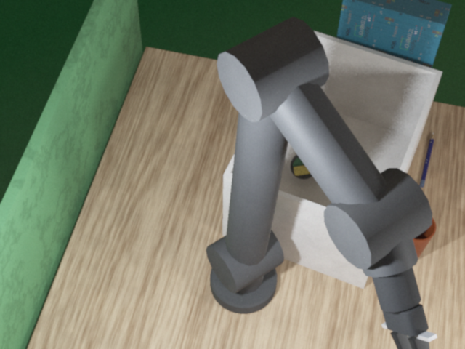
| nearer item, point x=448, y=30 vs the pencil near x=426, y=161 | The pencil near x=426, y=161 |
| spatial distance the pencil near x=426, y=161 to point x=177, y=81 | 2 ft |
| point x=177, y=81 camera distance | 6 ft |
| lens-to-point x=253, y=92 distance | 3 ft |
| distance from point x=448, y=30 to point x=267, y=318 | 6 ft |
